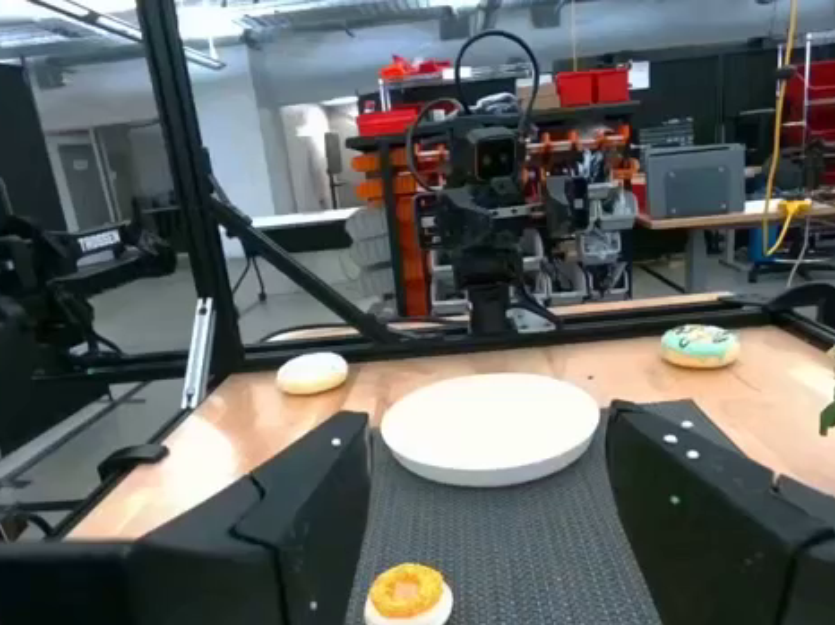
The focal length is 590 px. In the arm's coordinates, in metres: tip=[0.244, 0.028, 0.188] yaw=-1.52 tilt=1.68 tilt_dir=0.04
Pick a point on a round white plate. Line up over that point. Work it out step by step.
Round white plate: at (486, 430)
Where the gripper would land: below the picture
Gap right in the picture ≈ 0.015 m
Gap up in the picture ≈ 0.380 m
Picture right, in the arm's axes = (cos(yaw), sin(yaw)) = (cos(-1.52), sin(-1.52)) = (0.051, -0.999)
Picture up, in the arm's axes = (-sin(yaw), cos(yaw)) = (0.999, 0.051)
Move = gap right × picture right + gap up × picture up = 0.015 × (0.051, -0.999) + 0.380 × (0.999, 0.051) = (0.380, 0.004) m
New position = tip + move = (0.244, 0.028) + (0.380, 0.004) = (0.624, 0.032) m
Length of the move = √(0.380² + 0.004²) = 0.380 m
Lined up already (within 0.02 m)? 0.380 ≥ 0.02, so no
